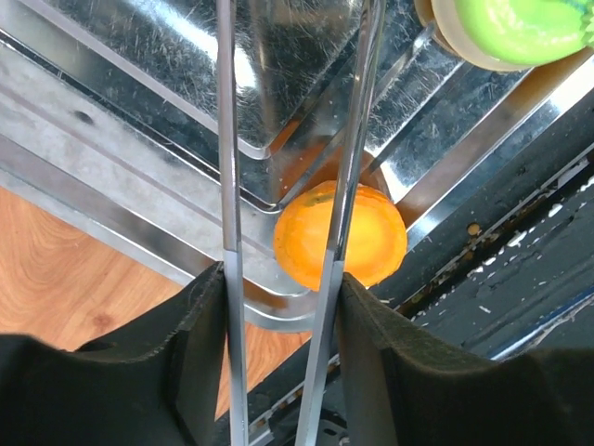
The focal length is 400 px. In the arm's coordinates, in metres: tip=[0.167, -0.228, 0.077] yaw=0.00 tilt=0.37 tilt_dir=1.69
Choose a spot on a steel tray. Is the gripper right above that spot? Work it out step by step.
Steel tray: pixel (117, 65)
Spot straight below the gripper: (289, 225)
Offset right in the picture ≈ -0.079 m
Offset up in the picture ≈ 0.065 m
Picture right, in the arm's axes = (cos(yaw), sin(yaw)) = (cos(0.00), sin(0.00)) = (1.000, 0.000)
Picture up, in the arm's axes = (-sin(yaw), cos(yaw)) = (0.000, 1.000)
Move = offset right × picture right + offset up × picture up = -0.079 × (1.000, 0.000) + 0.065 × (0.000, 1.000) = (-0.079, 0.065) m
Target = tip + move = (0.167, -0.228) + (-0.079, 0.065) = (0.088, -0.163) m
Distance to move = √((-0.079)² + 0.065²) = 0.102 m
Lined up (within 0.02 m)? 0.102 ≥ 0.02, so no
